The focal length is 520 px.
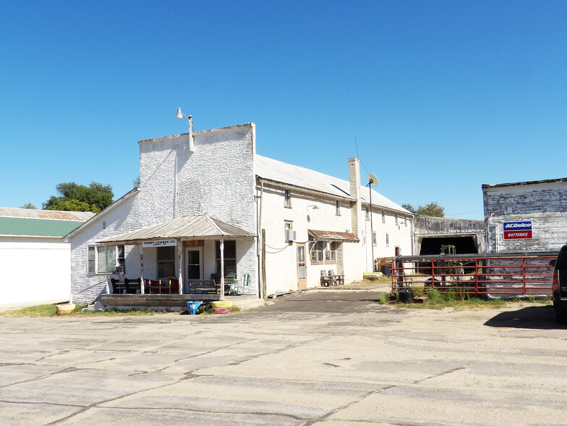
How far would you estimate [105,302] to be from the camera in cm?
2303

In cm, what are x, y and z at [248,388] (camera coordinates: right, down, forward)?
(-51, 255, 763)

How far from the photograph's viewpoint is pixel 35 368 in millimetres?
10227

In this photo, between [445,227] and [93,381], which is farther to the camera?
[445,227]

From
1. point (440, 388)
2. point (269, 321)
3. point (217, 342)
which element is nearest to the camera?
point (440, 388)

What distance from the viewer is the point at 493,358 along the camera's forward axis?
30.1 ft

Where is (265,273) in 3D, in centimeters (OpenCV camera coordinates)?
(-77, 261, 2262)

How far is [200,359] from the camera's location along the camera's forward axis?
10.3 meters

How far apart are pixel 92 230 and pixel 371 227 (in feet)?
58.4

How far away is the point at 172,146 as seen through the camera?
2550 cm

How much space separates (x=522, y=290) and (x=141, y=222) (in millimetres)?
17562

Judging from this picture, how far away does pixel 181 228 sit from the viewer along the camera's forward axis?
2231 centimetres

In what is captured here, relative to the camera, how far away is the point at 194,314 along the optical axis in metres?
20.0

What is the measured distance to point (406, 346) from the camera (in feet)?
35.7

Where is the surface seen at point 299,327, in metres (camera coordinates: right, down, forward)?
(0.45, 3.20, 14.64)

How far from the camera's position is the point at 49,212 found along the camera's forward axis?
136 feet

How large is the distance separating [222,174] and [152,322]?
807 cm

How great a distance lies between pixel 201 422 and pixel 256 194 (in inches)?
679

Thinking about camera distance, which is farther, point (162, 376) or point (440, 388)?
point (162, 376)

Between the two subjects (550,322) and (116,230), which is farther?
(116,230)

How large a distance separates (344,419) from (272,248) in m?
17.8

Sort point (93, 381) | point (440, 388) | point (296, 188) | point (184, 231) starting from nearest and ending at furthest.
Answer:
1. point (440, 388)
2. point (93, 381)
3. point (184, 231)
4. point (296, 188)

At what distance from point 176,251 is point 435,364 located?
1747 centimetres
